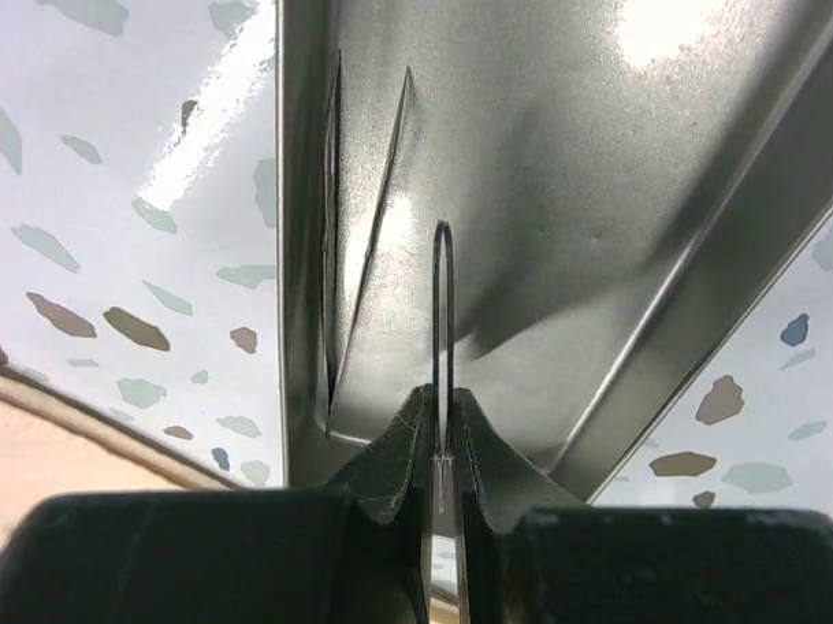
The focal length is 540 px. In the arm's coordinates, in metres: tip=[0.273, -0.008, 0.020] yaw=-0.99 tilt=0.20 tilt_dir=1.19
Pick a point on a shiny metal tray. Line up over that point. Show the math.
Shiny metal tray: pixel (627, 160)
Spot straight below the gripper: (448, 373)
Offset right in the image ≈ 0.038 m
Offset up in the image ≈ 0.066 m
Image right, in the arm's axes = (cos(yaw), sin(yaw)) = (cos(-0.99), sin(-0.99)) = (0.549, -0.836)
Image up, in the arm's axes = (-sin(yaw), cos(yaw)) = (0.836, 0.549)
Move = offset right × image right + offset up × image up = 0.038 × (0.549, -0.836) + 0.066 × (0.836, 0.549) = (0.076, 0.004) m
Target = tip + move = (0.273, -0.008) + (0.076, 0.004) = (0.349, -0.004) m
Distance to move = √(0.076² + 0.004²) = 0.076 m
Lined up already (within 0.02 m)? 0.076 ≥ 0.02, so no
